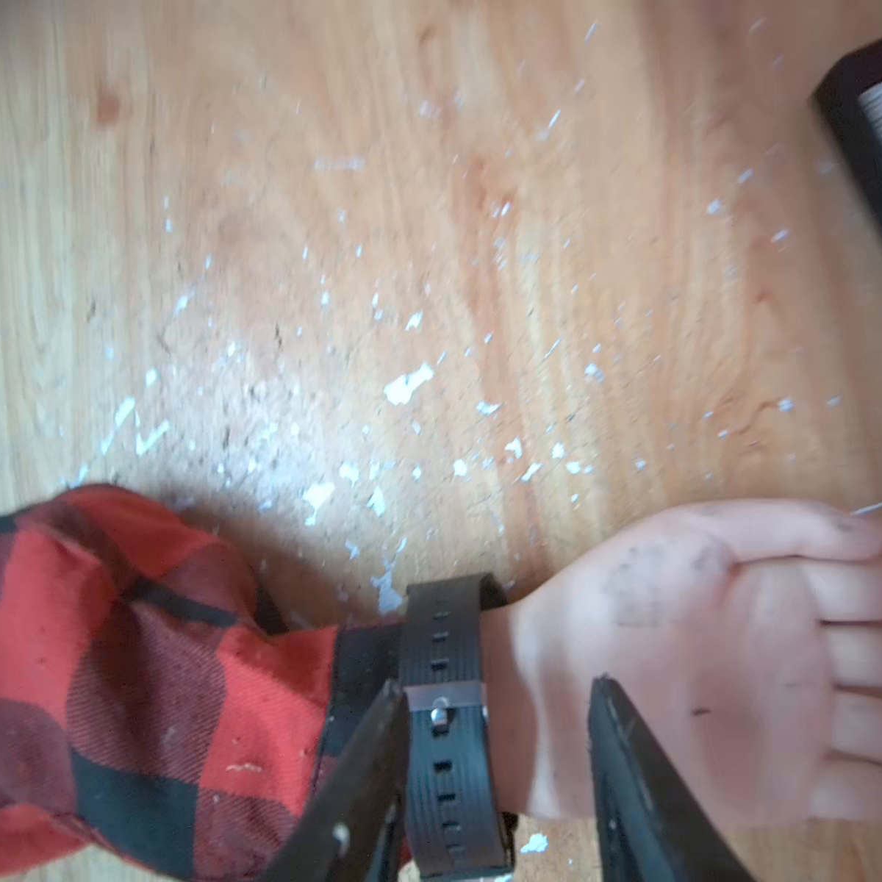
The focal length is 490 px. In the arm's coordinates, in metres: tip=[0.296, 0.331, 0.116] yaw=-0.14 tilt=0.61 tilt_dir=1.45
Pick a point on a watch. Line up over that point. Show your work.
Watch: at (457, 828)
Spot straight below the gripper: (503, 639)
Offset right in the image ≈ -0.011 m
Offset up in the image ≈ -0.041 m
Image right, in the arm's axes = (cos(yaw), sin(yaw)) = (cos(-0.14), sin(-0.14)) = (0.990, -0.140)
Image up, in the arm's axes = (-sin(yaw), cos(yaw)) = (0.140, 0.990)
Move = offset right × image right + offset up × image up = -0.011 × (0.990, -0.140) + (-0.041) × (0.140, 0.990) = (-0.017, -0.039) m
New position = tip + move = (0.296, 0.331) + (-0.017, -0.039) = (0.279, 0.292) m
Distance to move = √((-0.017)² + (-0.039)²) = 0.043 m
Lined up already (within 0.02 m)? 0.043 ≥ 0.02, so no
